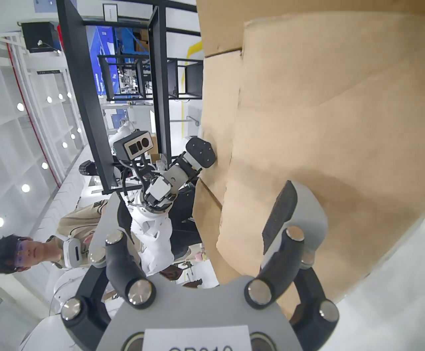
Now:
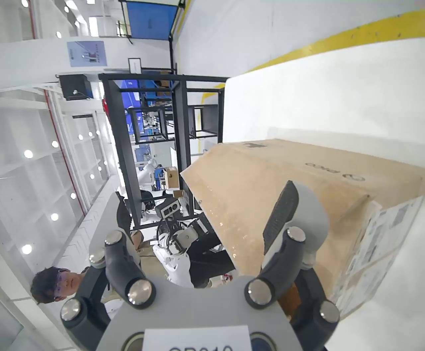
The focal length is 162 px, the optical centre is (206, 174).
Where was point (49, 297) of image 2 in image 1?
[10, 267]
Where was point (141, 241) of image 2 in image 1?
hidden
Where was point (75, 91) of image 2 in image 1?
[39, 42]
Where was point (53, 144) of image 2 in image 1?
[19, 107]
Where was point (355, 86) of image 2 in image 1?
out of view
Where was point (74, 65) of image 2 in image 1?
[39, 11]
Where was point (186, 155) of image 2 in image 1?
[165, 109]
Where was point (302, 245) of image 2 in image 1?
on the gripper
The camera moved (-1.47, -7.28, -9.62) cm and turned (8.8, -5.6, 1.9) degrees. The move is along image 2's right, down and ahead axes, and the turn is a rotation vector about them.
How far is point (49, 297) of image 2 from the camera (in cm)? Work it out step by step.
In image 1: (10, 267)
Lens distortion: too large to triangulate
Estimated depth ≈ 75.7 cm
